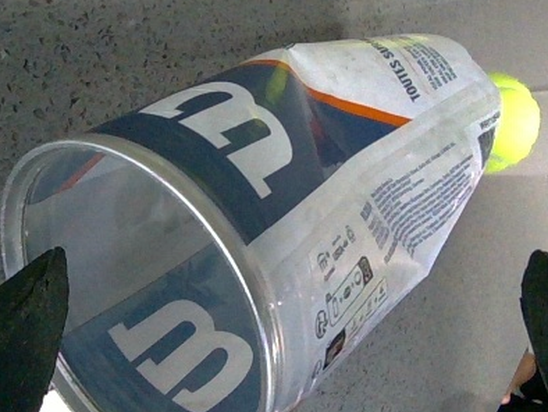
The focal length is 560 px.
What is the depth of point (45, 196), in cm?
13.3
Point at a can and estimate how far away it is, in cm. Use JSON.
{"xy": [244, 222], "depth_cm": 10.3}
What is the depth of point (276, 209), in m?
0.112
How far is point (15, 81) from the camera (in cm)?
13.5
